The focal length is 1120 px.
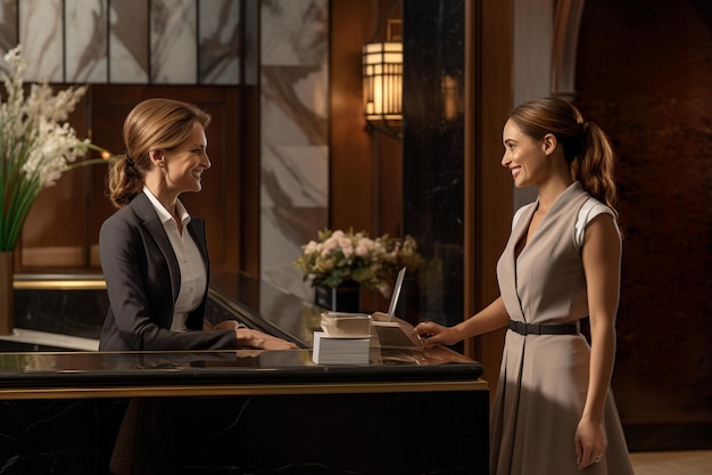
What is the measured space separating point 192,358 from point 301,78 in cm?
659

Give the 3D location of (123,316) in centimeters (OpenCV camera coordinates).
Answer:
(-65, 22, 312)

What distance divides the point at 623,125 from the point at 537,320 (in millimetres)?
3461

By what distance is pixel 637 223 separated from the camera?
20.6 feet

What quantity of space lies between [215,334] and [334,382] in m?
0.49

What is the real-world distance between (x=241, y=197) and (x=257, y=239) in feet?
3.15

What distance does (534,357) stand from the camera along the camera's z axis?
9.75 ft

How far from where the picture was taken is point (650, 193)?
6.27 m

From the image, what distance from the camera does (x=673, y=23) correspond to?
6.20 meters

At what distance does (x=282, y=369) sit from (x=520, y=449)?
2.29 feet

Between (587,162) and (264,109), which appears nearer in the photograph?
(587,162)

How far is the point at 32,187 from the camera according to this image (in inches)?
216

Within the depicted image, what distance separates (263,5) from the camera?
9227mm

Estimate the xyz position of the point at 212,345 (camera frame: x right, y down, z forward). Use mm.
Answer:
(-402, 302, 3121)

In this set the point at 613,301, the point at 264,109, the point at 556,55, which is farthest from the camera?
the point at 264,109

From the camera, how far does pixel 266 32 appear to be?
364 inches

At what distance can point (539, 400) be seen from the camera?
2.97 metres

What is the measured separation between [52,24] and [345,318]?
25.3 ft

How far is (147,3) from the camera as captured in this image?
32.5ft

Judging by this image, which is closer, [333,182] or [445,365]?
[445,365]

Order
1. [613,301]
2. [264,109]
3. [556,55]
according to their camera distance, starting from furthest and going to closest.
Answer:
[264,109]
[556,55]
[613,301]

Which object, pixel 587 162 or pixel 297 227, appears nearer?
pixel 587 162

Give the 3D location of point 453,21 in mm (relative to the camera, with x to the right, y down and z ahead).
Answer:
(478, -1062, 5484)
